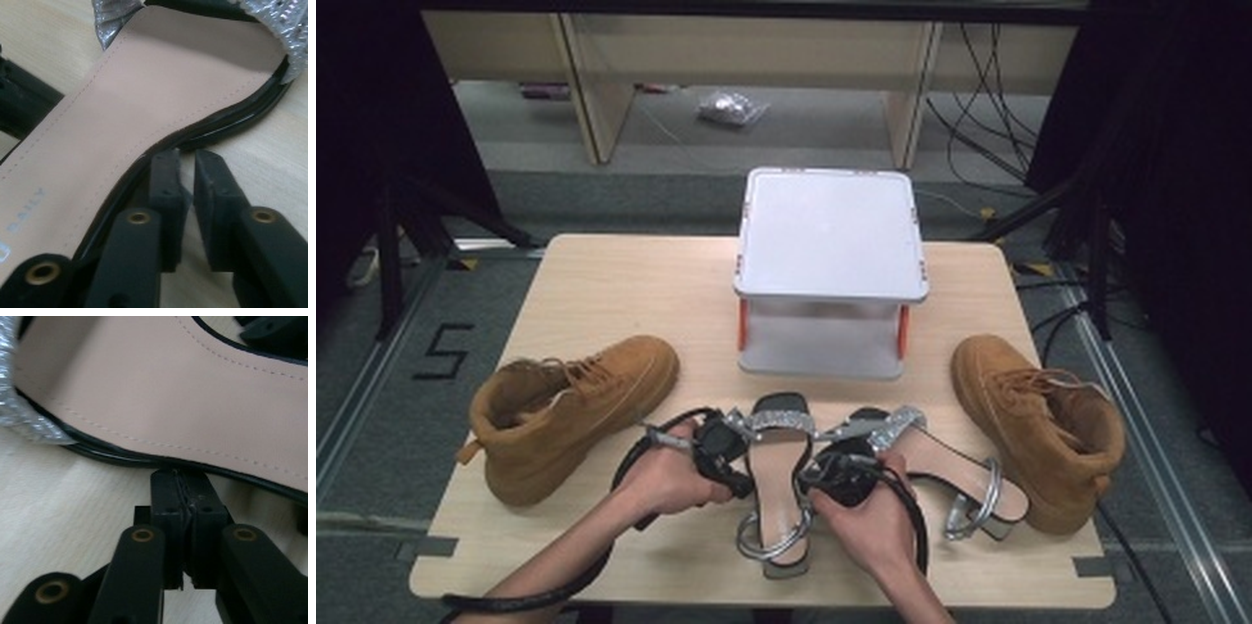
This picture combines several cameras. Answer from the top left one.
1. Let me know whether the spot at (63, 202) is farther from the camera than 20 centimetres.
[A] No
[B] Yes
[A] No
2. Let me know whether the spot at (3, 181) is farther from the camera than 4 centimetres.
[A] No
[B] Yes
[B] Yes
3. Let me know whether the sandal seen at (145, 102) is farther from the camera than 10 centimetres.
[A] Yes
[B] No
[A] Yes
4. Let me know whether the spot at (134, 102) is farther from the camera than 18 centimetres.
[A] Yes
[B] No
[B] No
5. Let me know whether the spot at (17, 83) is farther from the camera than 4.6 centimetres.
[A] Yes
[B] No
[A] Yes
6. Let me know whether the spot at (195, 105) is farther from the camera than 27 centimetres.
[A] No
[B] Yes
[A] No
